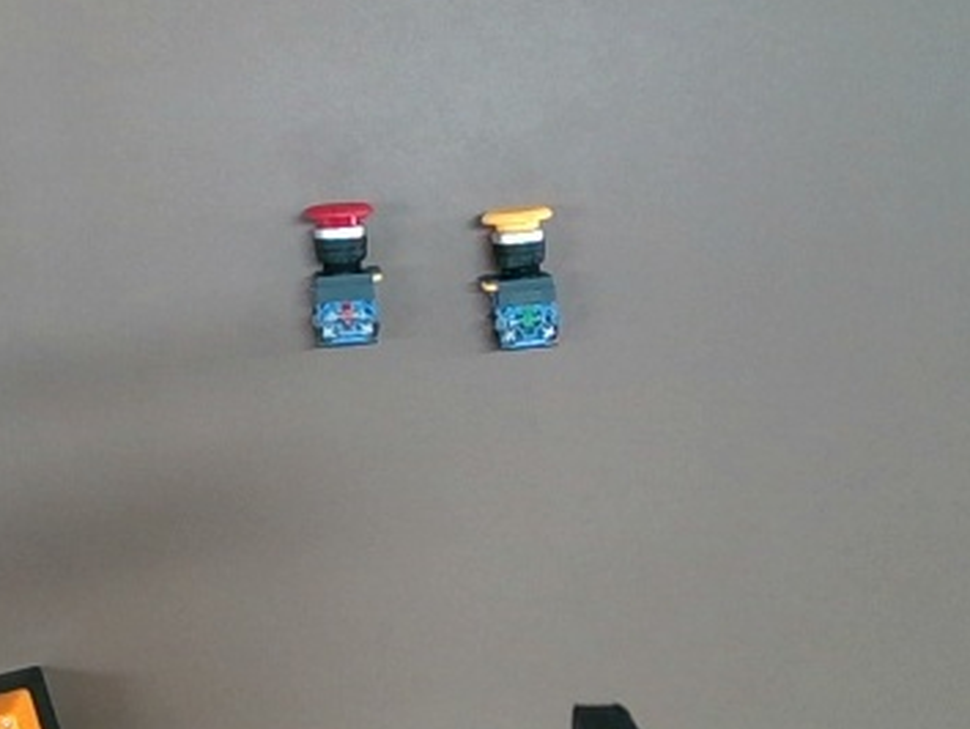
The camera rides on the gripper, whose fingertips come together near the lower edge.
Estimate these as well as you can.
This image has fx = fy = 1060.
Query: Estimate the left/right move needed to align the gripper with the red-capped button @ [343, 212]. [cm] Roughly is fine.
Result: right by 2
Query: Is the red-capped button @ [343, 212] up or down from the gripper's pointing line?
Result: up
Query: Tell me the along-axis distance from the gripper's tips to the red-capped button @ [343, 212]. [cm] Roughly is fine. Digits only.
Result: 42
